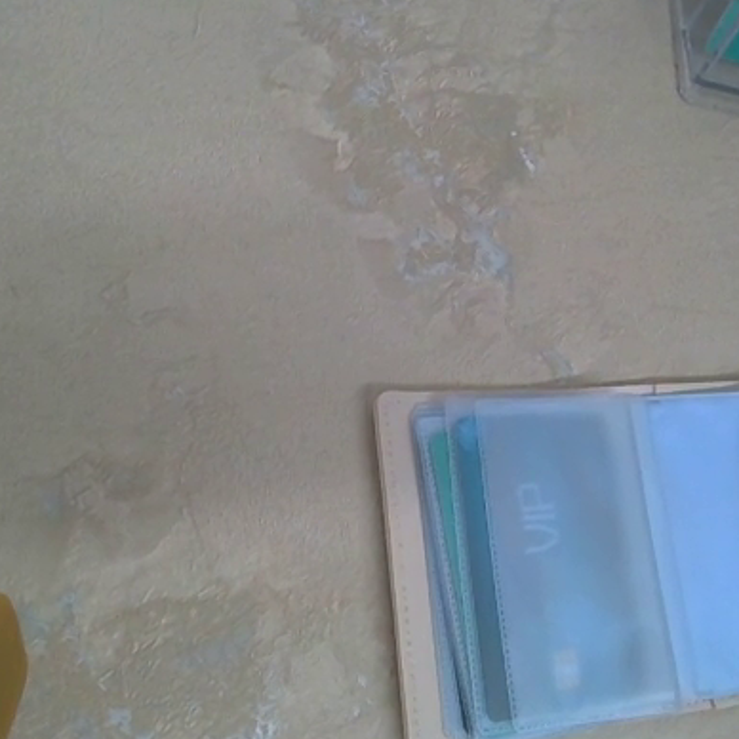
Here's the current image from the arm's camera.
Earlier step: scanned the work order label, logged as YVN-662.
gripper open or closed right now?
Can't tell from this view
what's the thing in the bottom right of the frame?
An open card holder with clear sleeves
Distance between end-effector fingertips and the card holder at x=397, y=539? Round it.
About 5 inches
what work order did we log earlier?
YVN-662
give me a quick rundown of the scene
An open card holder with clear plastic sleeves lies on a worn, beige surface with rough, peeling patches. Part of a clear plastic item with something green in it shows at the top right corner. A yellow-orange piece pokes in at the lower left edge.
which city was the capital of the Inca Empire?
Cusco was the capital of the Inca Empire.
